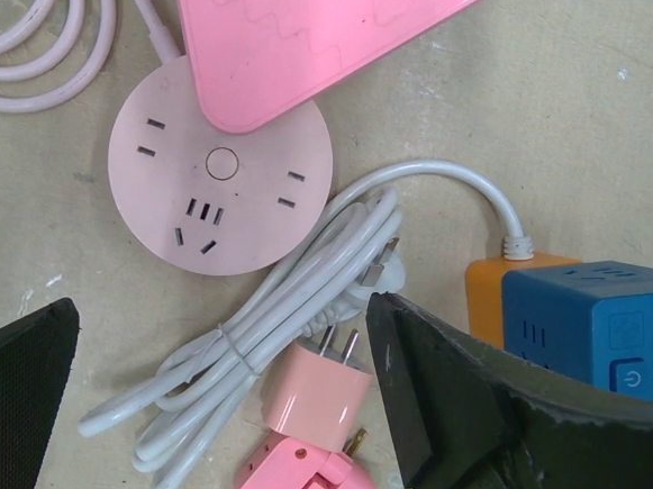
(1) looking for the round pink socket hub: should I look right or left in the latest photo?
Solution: left
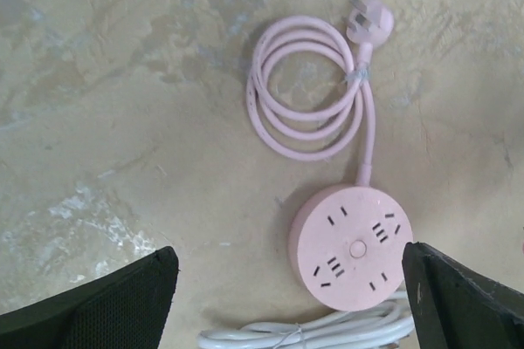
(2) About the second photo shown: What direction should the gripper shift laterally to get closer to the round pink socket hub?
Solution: right
